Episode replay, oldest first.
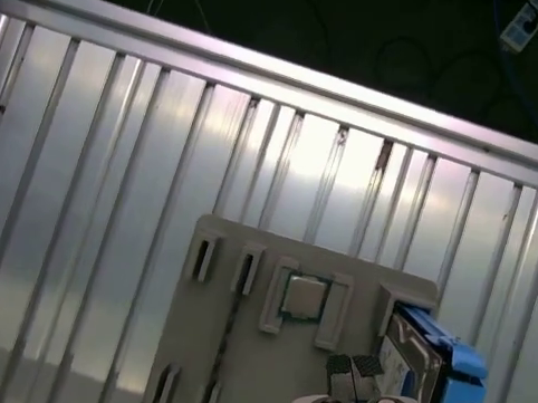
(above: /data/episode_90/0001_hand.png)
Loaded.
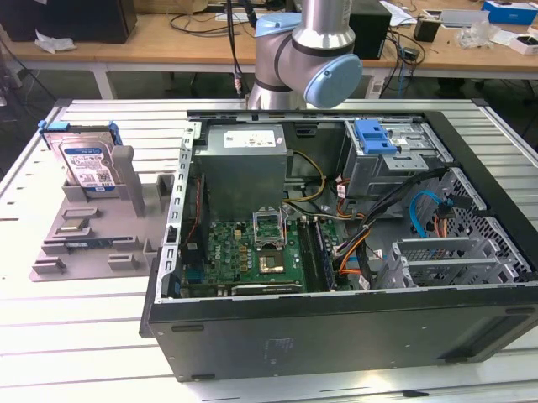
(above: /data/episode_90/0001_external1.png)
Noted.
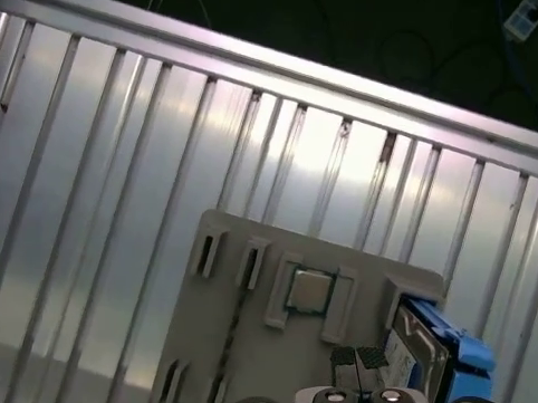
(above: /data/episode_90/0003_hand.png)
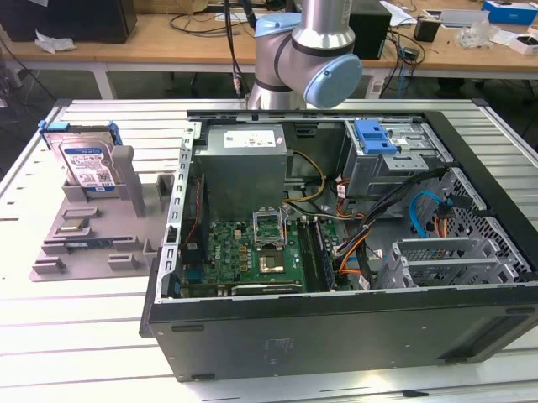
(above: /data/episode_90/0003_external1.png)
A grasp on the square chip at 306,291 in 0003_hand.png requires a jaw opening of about 3.2 centimeters.
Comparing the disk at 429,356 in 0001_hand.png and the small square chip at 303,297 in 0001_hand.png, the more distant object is the small square chip.
